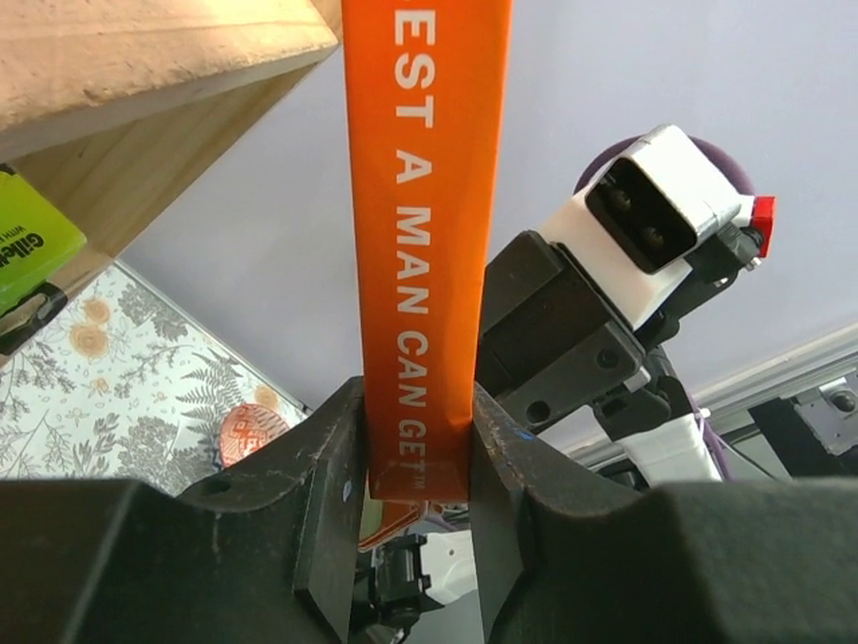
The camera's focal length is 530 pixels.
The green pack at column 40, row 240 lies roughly 9 inches from the fingertips.
